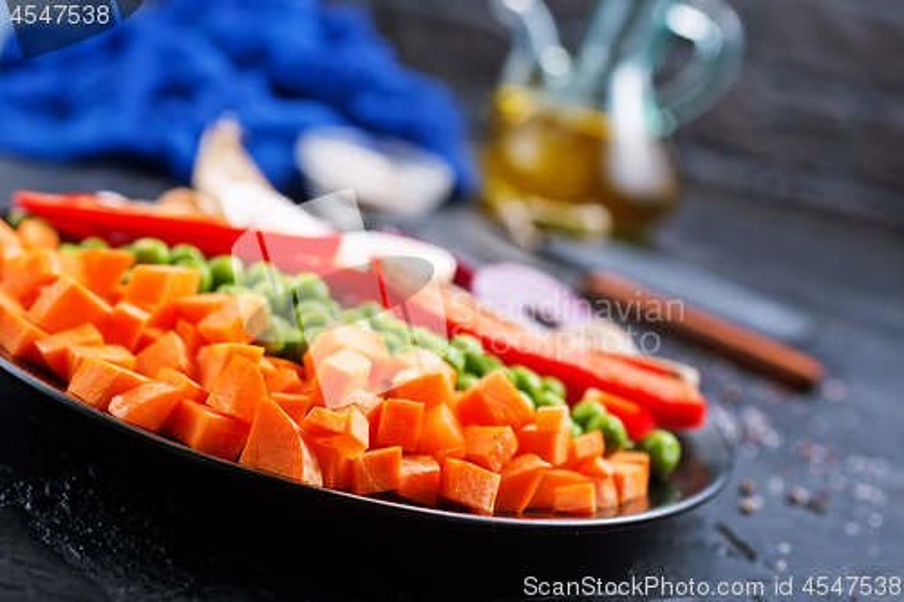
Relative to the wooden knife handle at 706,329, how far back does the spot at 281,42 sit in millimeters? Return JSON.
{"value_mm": 132}

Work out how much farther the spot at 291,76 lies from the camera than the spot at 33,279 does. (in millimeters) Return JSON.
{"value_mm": 291}

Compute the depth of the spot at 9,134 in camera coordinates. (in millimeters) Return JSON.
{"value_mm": 491}

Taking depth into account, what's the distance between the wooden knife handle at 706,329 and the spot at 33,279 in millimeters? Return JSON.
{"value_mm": 250}

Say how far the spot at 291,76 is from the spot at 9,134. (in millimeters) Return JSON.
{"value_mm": 140}

